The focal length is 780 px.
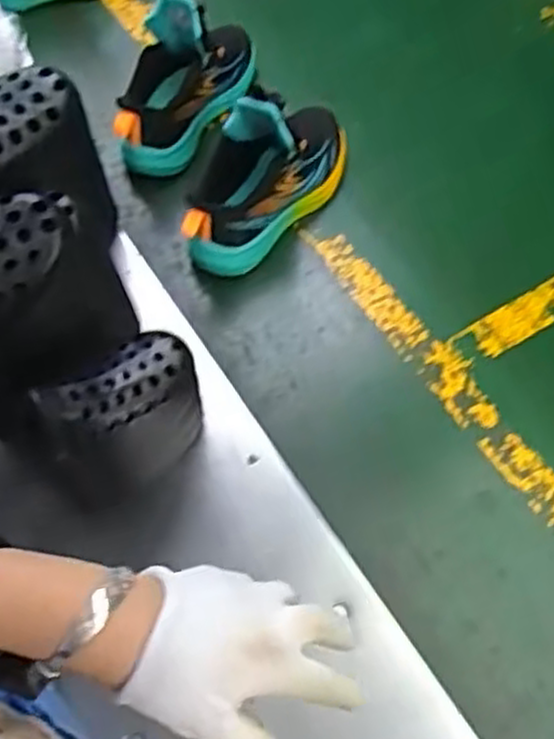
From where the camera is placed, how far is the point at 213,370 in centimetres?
67.5

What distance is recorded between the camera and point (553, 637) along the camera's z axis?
590mm

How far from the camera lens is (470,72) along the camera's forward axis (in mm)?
895

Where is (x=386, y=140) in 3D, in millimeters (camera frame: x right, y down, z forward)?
(120, -253, 862)

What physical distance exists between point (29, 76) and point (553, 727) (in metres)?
0.616

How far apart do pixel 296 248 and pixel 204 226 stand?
107 millimetres

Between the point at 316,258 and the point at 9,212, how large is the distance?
1.048 feet

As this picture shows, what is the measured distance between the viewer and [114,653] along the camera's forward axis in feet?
1.161

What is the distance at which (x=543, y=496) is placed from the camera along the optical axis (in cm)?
64.6

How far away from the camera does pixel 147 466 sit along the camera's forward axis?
63.3 centimetres

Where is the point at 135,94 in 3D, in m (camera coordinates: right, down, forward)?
(-0.142, -0.276, 0.778)

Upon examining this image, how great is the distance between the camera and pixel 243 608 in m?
0.404

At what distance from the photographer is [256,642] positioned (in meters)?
0.386

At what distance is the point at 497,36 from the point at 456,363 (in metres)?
0.438

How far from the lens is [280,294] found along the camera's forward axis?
0.757 meters

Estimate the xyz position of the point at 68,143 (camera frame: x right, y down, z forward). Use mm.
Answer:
(-168, -182, 623)
